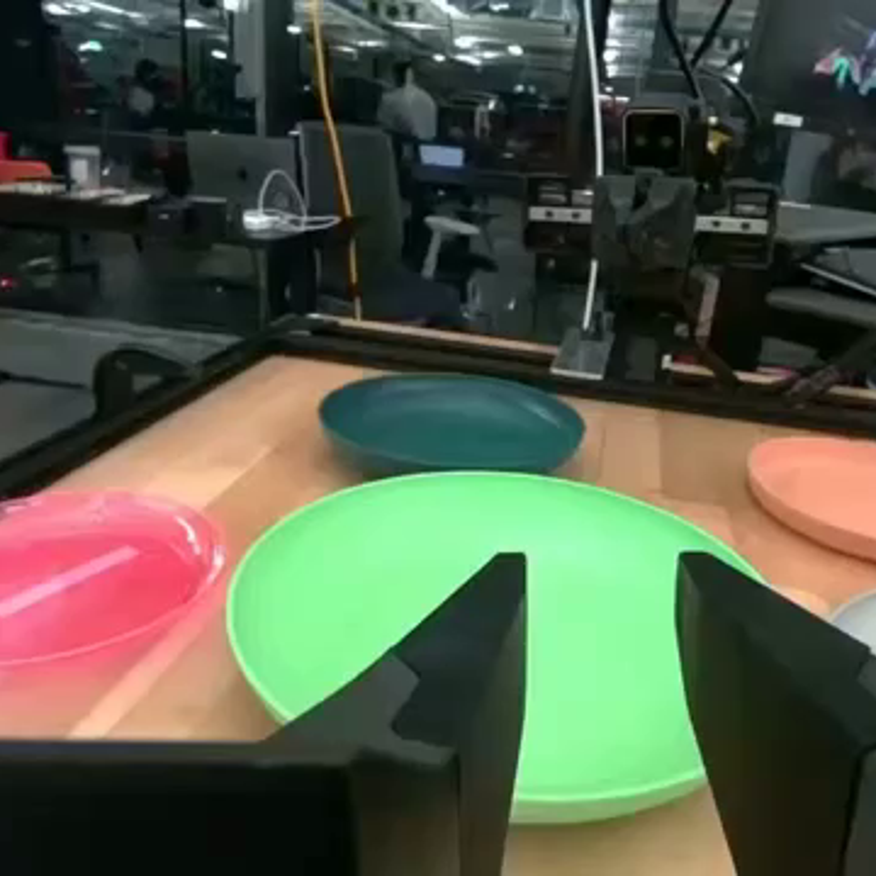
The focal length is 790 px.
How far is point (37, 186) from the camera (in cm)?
192.4
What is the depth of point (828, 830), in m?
0.06
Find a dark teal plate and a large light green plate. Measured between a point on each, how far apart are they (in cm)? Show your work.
Dark teal plate: at (407, 422), depth ≈ 62.7 cm
Large light green plate: at (349, 573), depth ≈ 40.1 cm
Gap across the image ≈ 8.4 cm
Depth gap = 62.7 - 40.1 = 22.6 cm
Distance = √(gap across the image² + depth gap²) = √(8.4² + 22.6²) = 24.1 cm
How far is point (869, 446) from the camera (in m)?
0.69
